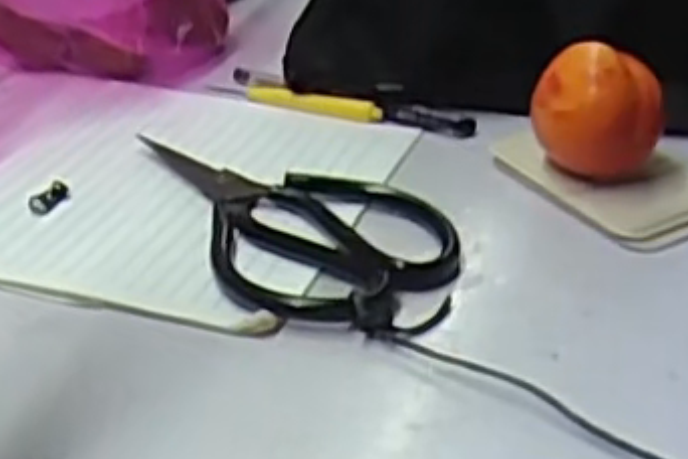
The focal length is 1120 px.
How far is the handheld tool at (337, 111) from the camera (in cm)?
58.3
